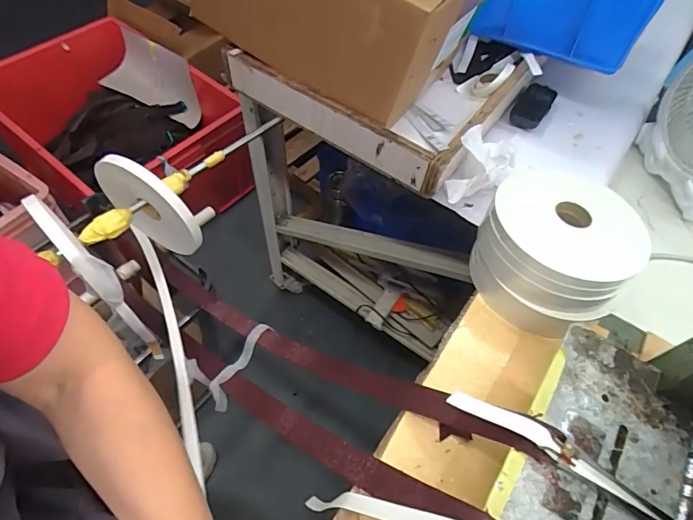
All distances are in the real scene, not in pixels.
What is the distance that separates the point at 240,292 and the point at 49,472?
1.14 metres

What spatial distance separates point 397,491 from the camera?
1.216 feet

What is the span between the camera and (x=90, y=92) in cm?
157.4

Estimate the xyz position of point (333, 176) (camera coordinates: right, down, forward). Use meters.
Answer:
(-0.031, -0.202, 1.051)

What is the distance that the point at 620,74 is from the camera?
30.49 inches

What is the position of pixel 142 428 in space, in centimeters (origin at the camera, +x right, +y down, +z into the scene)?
(-13.1, 10.8, 28.0)

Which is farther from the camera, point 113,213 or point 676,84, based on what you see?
point 676,84

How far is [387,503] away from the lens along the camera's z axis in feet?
1.21

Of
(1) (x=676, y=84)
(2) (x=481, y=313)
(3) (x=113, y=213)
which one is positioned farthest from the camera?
(1) (x=676, y=84)

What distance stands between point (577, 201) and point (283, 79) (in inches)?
17.14

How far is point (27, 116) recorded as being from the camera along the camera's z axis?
1597mm

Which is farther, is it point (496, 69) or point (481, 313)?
point (496, 69)

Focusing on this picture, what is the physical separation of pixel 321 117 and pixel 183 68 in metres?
1.08

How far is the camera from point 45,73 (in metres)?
1.55

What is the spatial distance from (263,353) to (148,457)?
36.7cm

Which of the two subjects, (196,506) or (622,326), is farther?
(622,326)

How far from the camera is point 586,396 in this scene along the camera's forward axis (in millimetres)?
373

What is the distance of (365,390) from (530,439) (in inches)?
7.45

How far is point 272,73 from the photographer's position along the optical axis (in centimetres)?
64.9

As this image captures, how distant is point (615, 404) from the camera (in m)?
0.37

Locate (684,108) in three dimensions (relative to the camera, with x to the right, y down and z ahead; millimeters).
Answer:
(541, -242, 694)

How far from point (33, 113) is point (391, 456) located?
1831mm

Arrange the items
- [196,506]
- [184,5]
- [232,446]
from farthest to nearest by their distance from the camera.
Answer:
[184,5] > [232,446] > [196,506]
